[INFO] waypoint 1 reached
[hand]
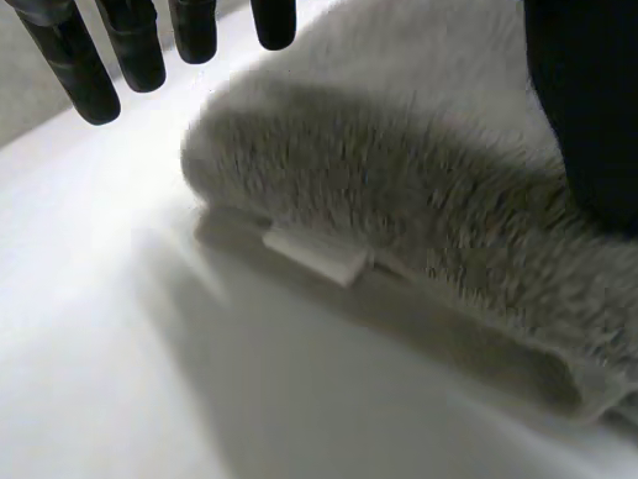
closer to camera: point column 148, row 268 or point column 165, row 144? Point column 148, row 268
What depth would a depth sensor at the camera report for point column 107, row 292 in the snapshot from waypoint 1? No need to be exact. 9in
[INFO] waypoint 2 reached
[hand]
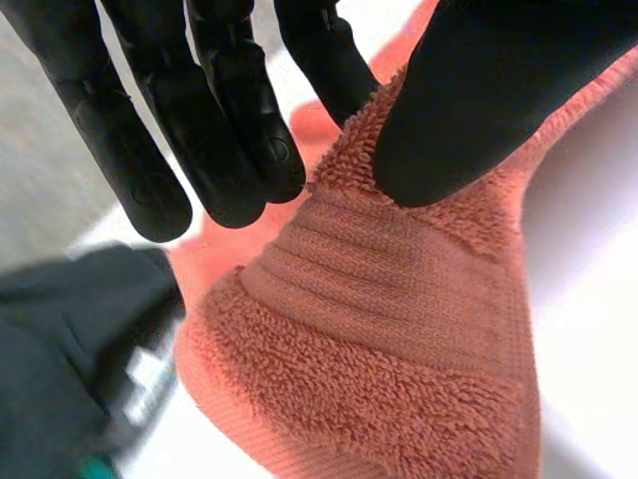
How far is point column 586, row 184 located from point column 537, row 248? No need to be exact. 2in
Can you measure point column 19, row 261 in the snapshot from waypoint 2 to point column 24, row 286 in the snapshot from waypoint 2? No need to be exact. 9in
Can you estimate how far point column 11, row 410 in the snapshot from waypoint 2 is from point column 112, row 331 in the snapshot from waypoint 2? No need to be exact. 3in
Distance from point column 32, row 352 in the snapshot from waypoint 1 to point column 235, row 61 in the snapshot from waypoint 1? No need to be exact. 13in
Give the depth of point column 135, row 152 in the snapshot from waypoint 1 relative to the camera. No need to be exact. 14in
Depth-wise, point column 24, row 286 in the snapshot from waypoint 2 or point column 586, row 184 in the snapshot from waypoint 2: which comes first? Point column 586, row 184 in the snapshot from waypoint 2
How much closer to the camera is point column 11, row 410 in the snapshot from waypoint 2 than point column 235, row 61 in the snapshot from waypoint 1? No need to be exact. 6in
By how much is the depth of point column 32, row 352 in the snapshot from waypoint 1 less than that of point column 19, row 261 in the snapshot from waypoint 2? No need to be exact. 16in
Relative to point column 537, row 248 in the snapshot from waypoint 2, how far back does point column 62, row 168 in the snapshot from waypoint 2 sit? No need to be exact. 15in
